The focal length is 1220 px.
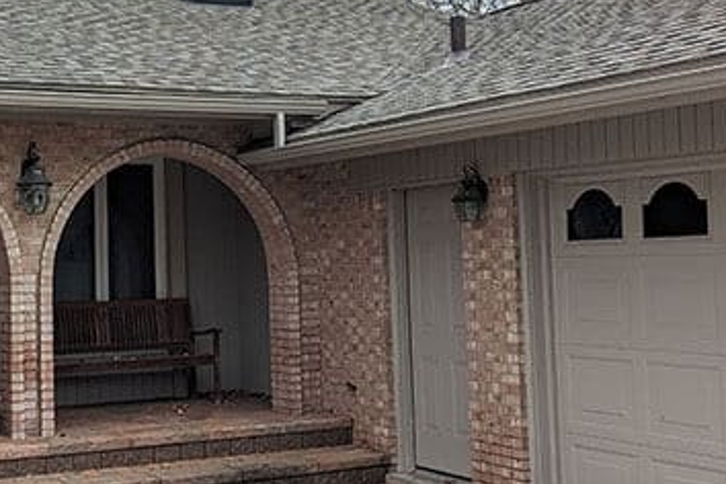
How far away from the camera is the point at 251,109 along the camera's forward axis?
8.54 metres

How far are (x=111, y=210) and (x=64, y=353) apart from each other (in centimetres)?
140

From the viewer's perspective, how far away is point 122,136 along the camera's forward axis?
341 inches

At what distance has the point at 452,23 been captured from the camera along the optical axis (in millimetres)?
9406

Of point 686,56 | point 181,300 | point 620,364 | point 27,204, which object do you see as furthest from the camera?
point 181,300

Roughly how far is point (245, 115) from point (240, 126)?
61cm

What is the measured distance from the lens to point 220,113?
847 cm

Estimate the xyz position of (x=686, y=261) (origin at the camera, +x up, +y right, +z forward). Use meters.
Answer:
(-0.10, 1.66, 6.38)

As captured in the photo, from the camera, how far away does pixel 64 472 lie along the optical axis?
790 centimetres

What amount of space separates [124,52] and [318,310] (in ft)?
8.01

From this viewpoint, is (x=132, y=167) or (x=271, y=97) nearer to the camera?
(x=271, y=97)

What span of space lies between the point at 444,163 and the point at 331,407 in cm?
238

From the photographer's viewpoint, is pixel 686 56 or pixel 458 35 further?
pixel 458 35

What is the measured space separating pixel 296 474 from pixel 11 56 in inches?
136

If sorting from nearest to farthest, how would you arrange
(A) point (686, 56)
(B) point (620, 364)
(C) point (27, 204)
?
(A) point (686, 56)
(B) point (620, 364)
(C) point (27, 204)

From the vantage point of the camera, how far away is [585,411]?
704cm

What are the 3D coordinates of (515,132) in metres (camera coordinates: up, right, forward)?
(0.61, 0.84, 6.76)

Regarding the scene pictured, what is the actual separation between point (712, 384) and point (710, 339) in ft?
0.73

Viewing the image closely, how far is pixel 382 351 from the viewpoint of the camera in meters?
8.62

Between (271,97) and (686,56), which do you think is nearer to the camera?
(686,56)

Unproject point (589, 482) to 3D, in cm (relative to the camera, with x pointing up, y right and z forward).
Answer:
(-136, 128, 705)

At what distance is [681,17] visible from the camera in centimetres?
666

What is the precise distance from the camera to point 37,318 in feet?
27.1
